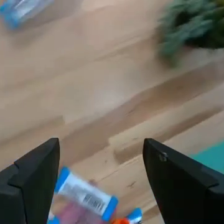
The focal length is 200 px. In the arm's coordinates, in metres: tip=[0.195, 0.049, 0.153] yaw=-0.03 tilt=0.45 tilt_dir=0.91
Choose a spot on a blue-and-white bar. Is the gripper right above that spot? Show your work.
Blue-and-white bar: at (85, 195)
Spot straight below the gripper: (58, 129)
Gap right in the image ≈ 0.036 m
Gap up in the image ≈ -0.091 m
Image right, in the arm's axes = (cos(yaw), sin(yaw)) = (cos(-0.03), sin(-0.03)) = (1.000, -0.030)
Image up, in the arm's axes = (-sin(yaw), cos(yaw)) = (0.030, 1.000)
Move = gap right * image right + gap up * image up = 0.036 * (1.000, -0.030) + (-0.091) * (0.030, 1.000) = (0.033, -0.092) m
New position = tip + move = (0.195, 0.049) + (0.033, -0.092) = (0.228, -0.043) m
Distance to move = sqrt(0.033^2 + (-0.092)^2) = 0.098 m
Lined up (within 0.02 m)? 0.098 >= 0.02, so no
